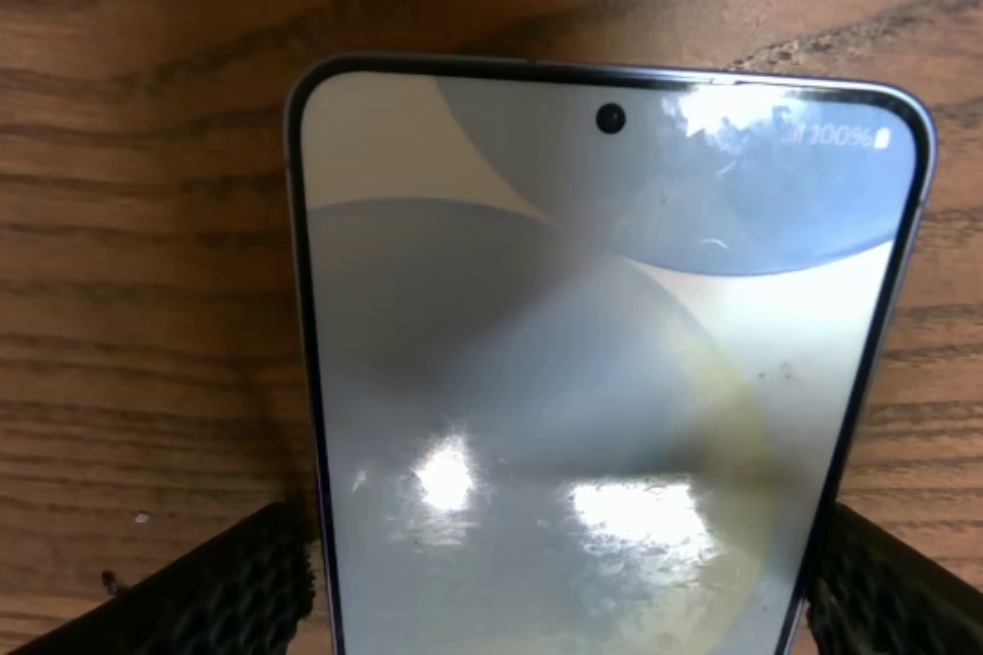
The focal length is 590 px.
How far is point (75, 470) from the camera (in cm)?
10.0
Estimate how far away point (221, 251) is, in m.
0.084
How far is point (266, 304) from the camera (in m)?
0.087
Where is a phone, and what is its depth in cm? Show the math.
Location: (592, 312)
Opposite edges: (306, 354), (878, 354)
Apparent span = 878 − 306 = 572 px
True span ≈ 8.0 cm
Depth = focal length × true span / apparent span = 590 × 8.0 / 572 = 8.3 cm
